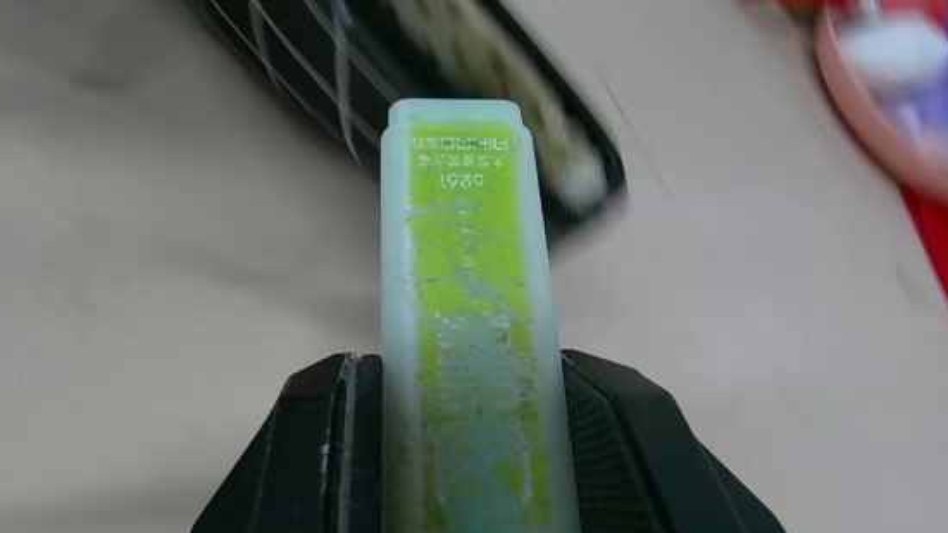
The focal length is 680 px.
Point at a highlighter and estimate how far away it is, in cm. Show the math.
Position in the image: (473, 478)
Edges: (383, 409), (565, 407)
Size in the image = √((565 − 383)² + (409 − 407)²) = 182 px
True size ≈ 2.3 cm
Depth = focal length × true size ÷ size in the image = 680 × 2.3 ÷ 182 = 8.6 cm
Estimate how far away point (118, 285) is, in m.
0.206
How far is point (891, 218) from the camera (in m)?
0.409
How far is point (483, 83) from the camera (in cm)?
15.7
